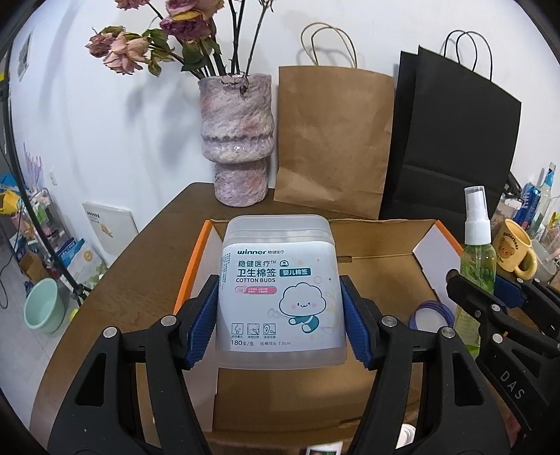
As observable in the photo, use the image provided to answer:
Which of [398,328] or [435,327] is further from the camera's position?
[435,327]

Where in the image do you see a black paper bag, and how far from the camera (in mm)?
(452, 140), 241 mm

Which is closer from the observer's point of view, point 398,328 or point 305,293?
point 398,328

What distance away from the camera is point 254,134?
0.317 meters

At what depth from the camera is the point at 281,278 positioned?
0.323ft

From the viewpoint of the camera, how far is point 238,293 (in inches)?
3.73

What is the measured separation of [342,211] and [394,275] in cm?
15.8

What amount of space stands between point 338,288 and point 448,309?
232 millimetres

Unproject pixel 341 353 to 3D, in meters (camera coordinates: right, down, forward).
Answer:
(0.028, 0.059, 0.080)

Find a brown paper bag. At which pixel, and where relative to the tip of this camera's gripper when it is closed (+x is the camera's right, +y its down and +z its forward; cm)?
(333,140), offset (9.0, -17.1, 20.5)

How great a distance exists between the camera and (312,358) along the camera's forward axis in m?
0.079

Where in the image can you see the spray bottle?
[476,259]

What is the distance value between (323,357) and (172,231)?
0.331 metres

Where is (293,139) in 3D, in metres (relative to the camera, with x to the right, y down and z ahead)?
(0.026, -0.146, 0.364)

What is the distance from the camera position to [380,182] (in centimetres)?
34.9

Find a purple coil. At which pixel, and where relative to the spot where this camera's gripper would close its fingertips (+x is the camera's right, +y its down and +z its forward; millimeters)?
(431, 315), offset (193, 84, 74)

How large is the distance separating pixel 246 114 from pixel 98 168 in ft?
2.185

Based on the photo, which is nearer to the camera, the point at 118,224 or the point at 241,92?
the point at 241,92

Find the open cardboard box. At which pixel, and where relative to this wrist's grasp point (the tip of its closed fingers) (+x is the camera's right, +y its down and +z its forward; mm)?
(385, 273), offset (150, 38, 141)

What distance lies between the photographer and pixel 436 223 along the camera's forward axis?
10.18 inches

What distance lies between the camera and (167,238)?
12.69 inches

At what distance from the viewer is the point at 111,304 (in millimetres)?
208
